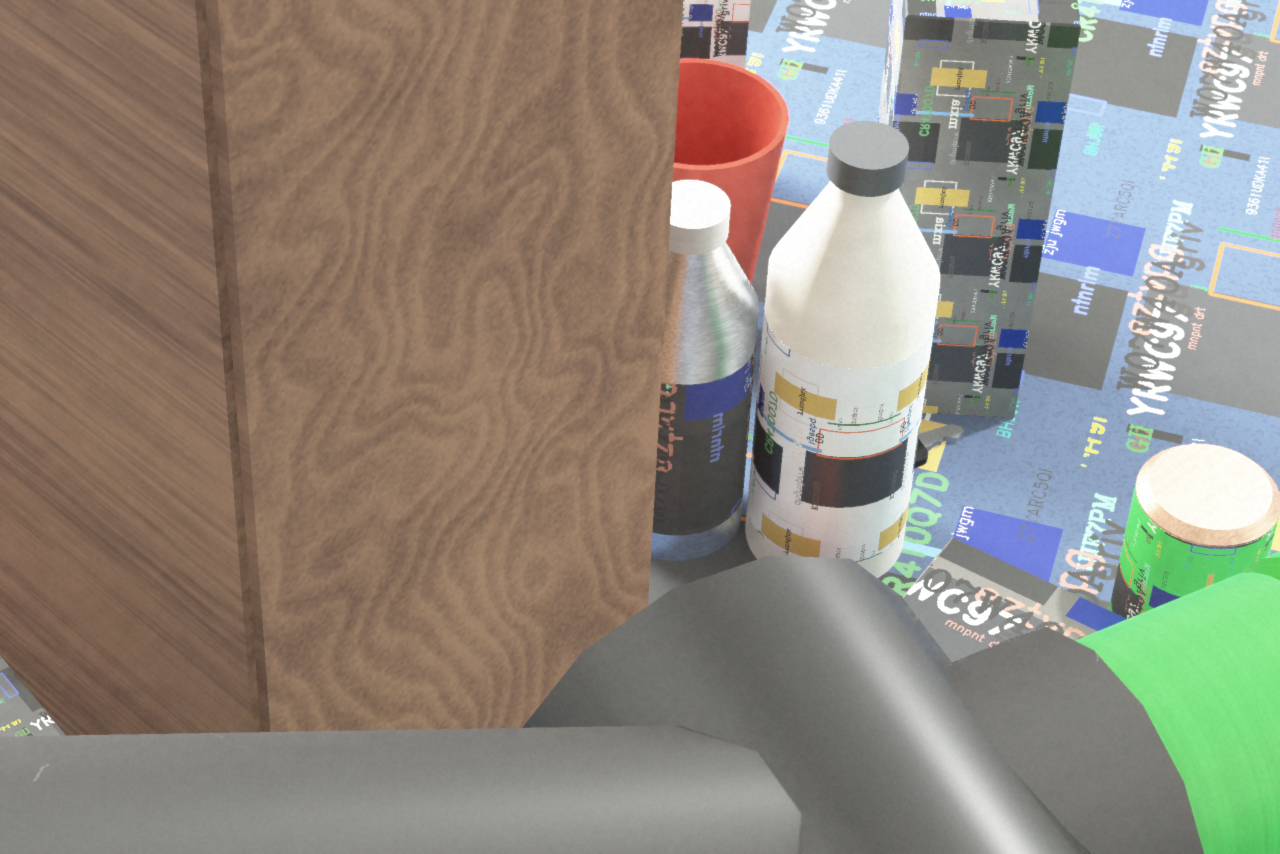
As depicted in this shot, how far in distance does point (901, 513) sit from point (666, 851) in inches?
25.10

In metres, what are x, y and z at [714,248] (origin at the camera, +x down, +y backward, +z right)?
(-0.069, -1.123, 0.029)

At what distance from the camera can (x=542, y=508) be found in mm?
1028

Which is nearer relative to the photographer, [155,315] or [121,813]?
[121,813]

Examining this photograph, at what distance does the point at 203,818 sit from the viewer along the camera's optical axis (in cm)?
52.1

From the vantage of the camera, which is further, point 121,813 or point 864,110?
point 864,110

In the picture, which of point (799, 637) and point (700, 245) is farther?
point (700, 245)

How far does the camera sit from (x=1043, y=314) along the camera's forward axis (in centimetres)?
133.9

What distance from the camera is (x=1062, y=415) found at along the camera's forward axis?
1289 mm

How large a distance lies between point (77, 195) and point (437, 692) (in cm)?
25.1

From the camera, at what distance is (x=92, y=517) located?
3.218 ft

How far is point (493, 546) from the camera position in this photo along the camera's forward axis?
1016mm

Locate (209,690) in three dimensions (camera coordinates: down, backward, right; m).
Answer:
(0.089, -0.981, -0.145)

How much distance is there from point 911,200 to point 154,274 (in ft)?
1.409

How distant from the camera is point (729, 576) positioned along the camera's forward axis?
0.638 metres

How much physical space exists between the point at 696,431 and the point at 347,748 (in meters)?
0.615

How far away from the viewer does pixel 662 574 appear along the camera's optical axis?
120.8 centimetres

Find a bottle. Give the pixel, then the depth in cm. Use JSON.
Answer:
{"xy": [703, 380], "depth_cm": 114.7}
